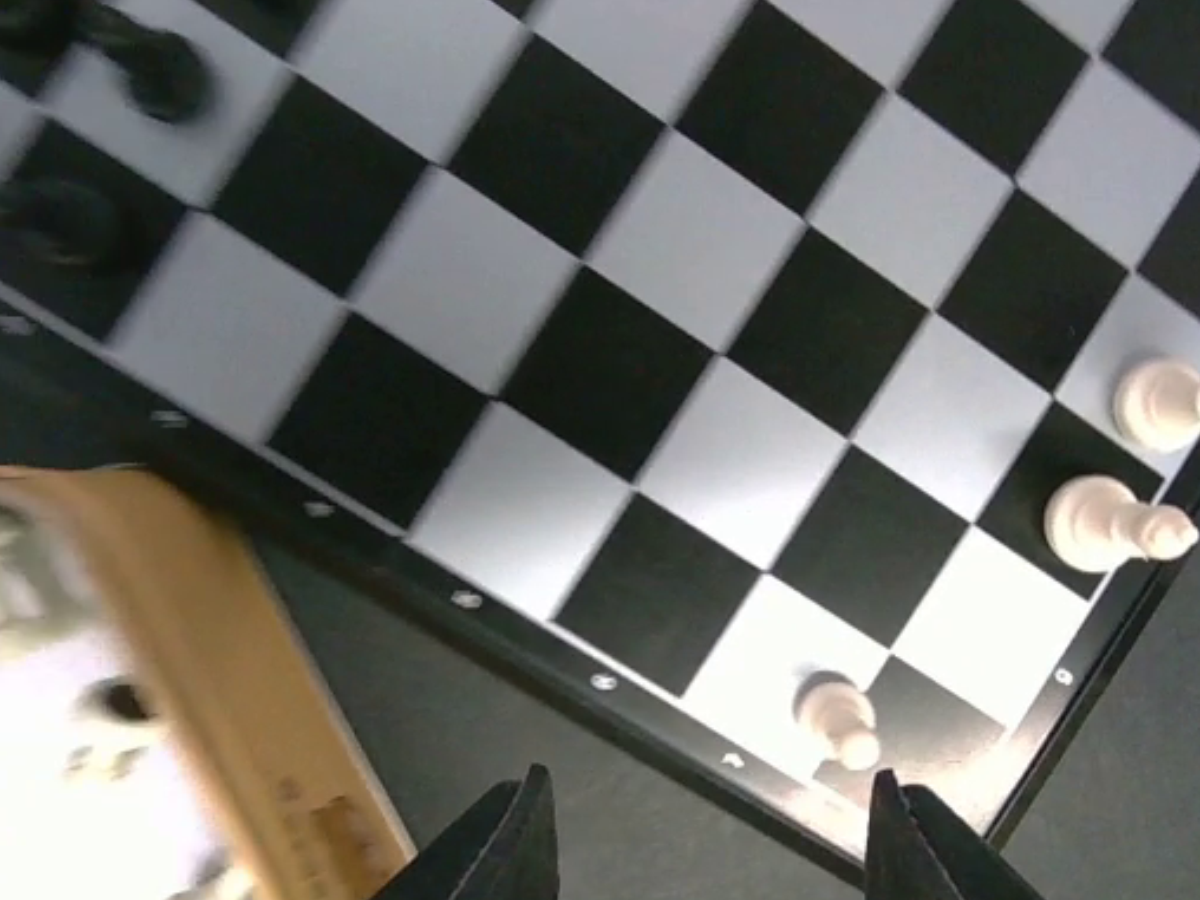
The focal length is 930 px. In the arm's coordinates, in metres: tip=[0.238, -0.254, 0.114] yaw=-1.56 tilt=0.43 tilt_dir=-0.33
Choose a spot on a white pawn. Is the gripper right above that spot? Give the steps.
White pawn: pixel (1097, 523)
Spot straight below the gripper: (651, 655)
Error right in the image ≈ 0.087 m
Error up in the image ≈ 0.027 m
Image right, in the arm's axes = (cos(yaw), sin(yaw)) = (cos(-1.56), sin(-1.56)) = (0.011, -1.000)
Image up, in the arm's axes = (-sin(yaw), cos(yaw)) = (1.000, 0.011)
Move = error right * image right + error up * image up = 0.087 * (0.011, -1.000) + 0.027 * (1.000, 0.011) = (0.028, -0.087) m
Goal = tip + move = (0.238, -0.254) + (0.028, -0.087) = (0.266, -0.341) m
Length of the move = sqrt(0.028^2 + (-0.087)^2) = 0.091 m
Lined up (within 0.02 m)? 0.091 >= 0.02, so no
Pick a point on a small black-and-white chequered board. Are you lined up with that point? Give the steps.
Small black-and-white chequered board: pixel (698, 287)
Spot straight below the gripper: (651, 655)
Error right in the image ≈ 0.009 m
Error up in the image ≈ 0.074 m
Image right, in the arm's axes = (cos(yaw), sin(yaw)) = (cos(-1.56), sin(-1.56)) = (0.011, -1.000)
Image up, in the arm's axes = (-sin(yaw), cos(yaw)) = (1.000, 0.011)
Move = error right * image right + error up * image up = 0.009 * (0.011, -1.000) + 0.074 * (1.000, 0.011) = (0.074, -0.008) m
Goal = tip + move = (0.238, -0.254) + (0.074, -0.008) = (0.312, -0.262) m
Length of the move = sqrt(0.074^2 + (-0.008)^2) = 0.074 m
Lined up (within 0.02 m)? 0.074 >= 0.02, so no
